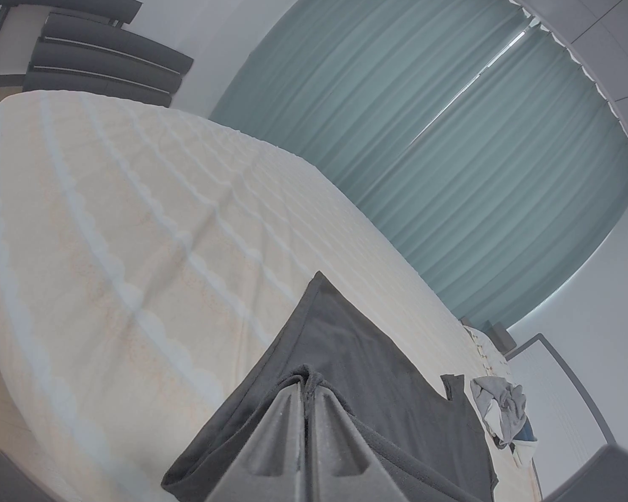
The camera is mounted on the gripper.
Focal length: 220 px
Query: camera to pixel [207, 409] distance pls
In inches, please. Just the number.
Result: 4.4
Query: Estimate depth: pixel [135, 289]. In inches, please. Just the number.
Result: 5.2
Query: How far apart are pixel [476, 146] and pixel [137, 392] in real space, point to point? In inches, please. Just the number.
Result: 76.6
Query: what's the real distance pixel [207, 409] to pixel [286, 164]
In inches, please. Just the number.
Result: 32.9
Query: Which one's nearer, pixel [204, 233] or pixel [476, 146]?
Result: pixel [204, 233]
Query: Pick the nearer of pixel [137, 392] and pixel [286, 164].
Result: pixel [137, 392]
